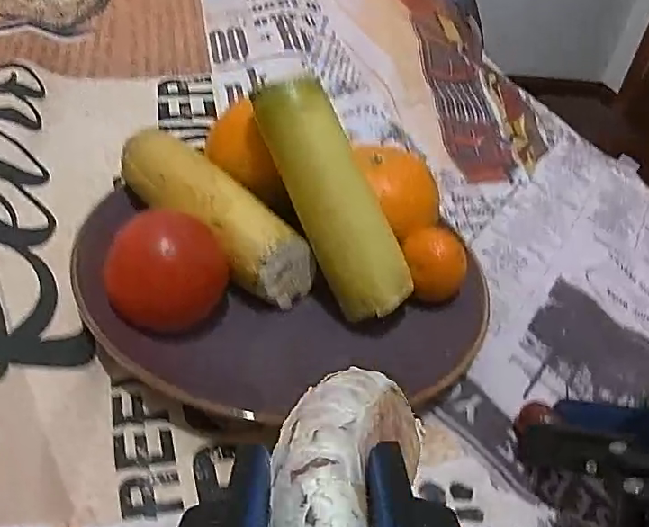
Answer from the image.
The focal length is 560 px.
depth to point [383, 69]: 0.430 metres.
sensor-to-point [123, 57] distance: 0.413 metres.
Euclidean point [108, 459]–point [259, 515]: 0.118 metres.
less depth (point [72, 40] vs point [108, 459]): Point [108, 459].
